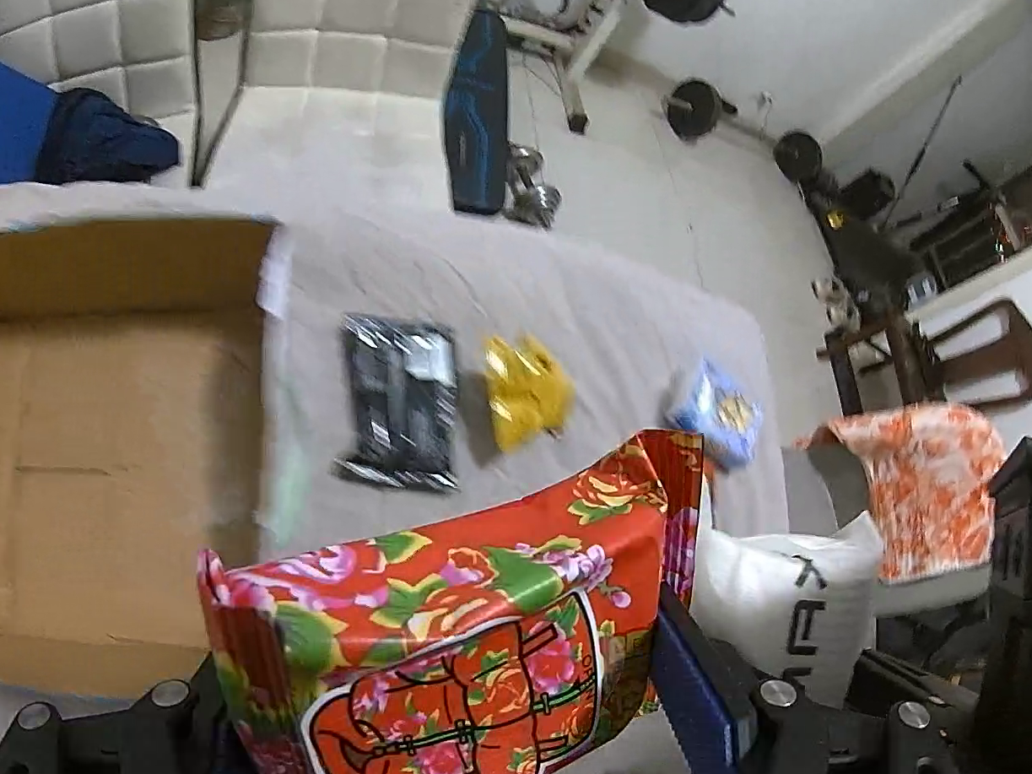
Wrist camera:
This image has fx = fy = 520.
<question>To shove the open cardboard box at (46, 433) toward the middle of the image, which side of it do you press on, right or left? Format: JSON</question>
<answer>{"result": "left"}</answer>
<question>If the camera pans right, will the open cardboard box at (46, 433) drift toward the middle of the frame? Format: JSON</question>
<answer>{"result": "no"}</answer>
